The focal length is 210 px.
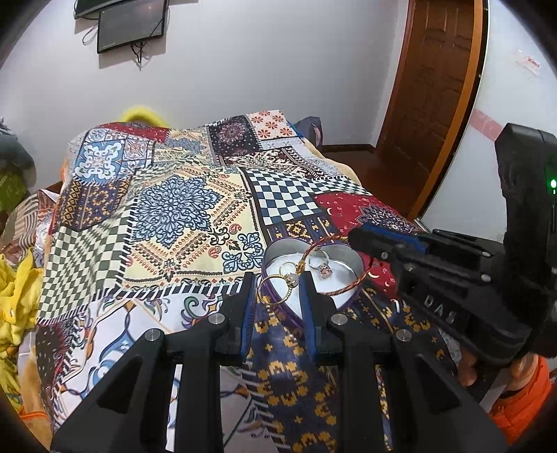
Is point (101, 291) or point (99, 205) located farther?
point (99, 205)

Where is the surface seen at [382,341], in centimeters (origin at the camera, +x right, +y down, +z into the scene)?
(3.8, 4.3, 6.3)

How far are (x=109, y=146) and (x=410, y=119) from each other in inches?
80.82

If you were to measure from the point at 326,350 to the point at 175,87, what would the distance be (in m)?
1.385

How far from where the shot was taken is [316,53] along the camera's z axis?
1.139m

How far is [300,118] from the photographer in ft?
4.905

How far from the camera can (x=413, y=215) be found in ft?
3.662

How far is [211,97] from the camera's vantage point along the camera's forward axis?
110.9 cm

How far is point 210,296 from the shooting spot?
0.197 m

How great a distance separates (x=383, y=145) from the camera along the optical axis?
1.863 metres

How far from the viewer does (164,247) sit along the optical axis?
21.9cm

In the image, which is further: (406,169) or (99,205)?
(406,169)

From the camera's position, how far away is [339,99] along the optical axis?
150.2 centimetres

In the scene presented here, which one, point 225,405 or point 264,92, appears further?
point 264,92

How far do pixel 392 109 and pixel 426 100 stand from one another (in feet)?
1.324

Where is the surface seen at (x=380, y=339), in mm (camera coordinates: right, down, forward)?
(37, 42, 64)

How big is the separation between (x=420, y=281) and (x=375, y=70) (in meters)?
2.058

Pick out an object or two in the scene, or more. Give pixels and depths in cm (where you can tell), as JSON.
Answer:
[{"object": "gold ring", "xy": [277, 288]}, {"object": "patchwork bedspread", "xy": [181, 216], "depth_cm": 25.1}, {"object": "heart box", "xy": [352, 256]}]
